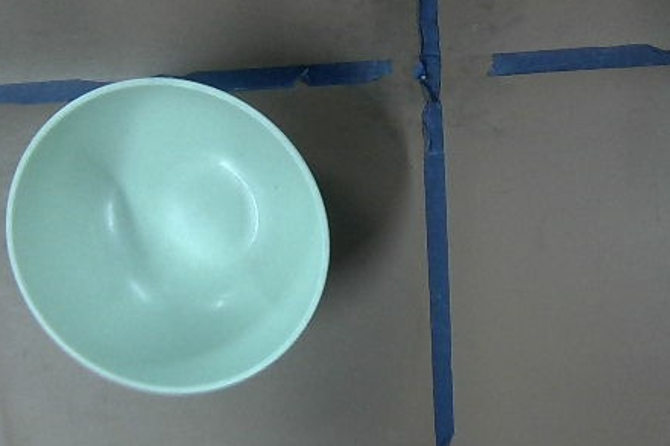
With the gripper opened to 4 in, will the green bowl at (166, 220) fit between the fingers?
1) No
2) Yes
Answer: 1)
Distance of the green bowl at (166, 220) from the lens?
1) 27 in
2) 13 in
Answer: 2)
